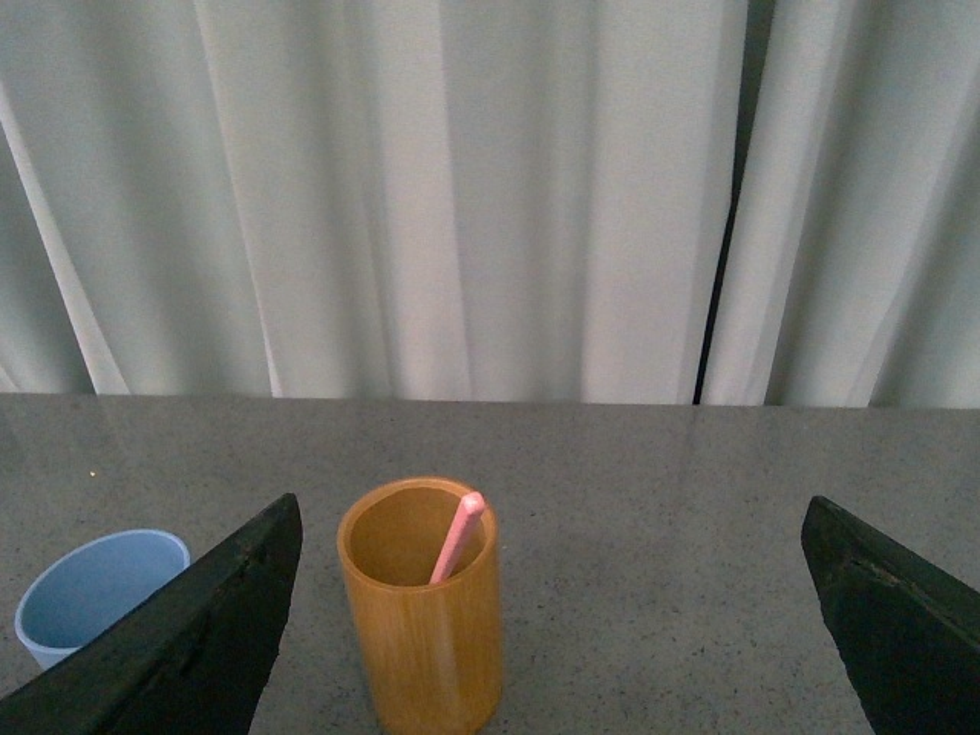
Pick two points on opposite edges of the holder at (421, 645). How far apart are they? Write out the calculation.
Real size ≈ 7.3 cm
Opposite edges: (350, 609), (499, 603)
Apparent size = √((499 − 350)² + (609 − 603)²) = 149 px
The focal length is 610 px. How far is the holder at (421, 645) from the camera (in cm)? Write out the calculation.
Distance from the camera = focal length × real size / apparent size = 610 × 7.3 / 149 = 29.9 cm
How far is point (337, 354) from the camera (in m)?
0.637
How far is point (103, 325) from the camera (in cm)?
61.7
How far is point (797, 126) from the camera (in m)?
0.492
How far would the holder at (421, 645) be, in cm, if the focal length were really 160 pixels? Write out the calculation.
Distance from the camera = focal length × real size / apparent size = 160 × 7.3 / 149 = 7.8 cm
